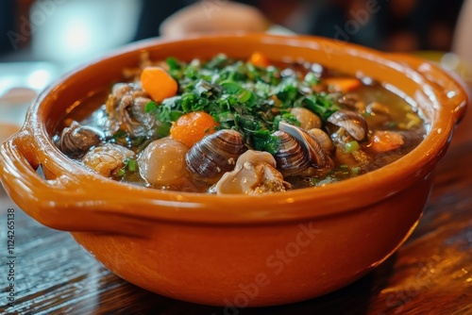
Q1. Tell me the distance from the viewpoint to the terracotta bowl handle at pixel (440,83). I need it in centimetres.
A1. 46.4cm.

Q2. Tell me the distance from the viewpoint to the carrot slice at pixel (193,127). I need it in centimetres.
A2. 41.1cm.

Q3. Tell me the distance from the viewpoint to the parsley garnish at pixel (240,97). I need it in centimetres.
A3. 43.1cm.

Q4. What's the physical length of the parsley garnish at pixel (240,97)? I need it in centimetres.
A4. 9.8cm.

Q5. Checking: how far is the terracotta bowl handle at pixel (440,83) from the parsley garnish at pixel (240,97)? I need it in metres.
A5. 0.114m.

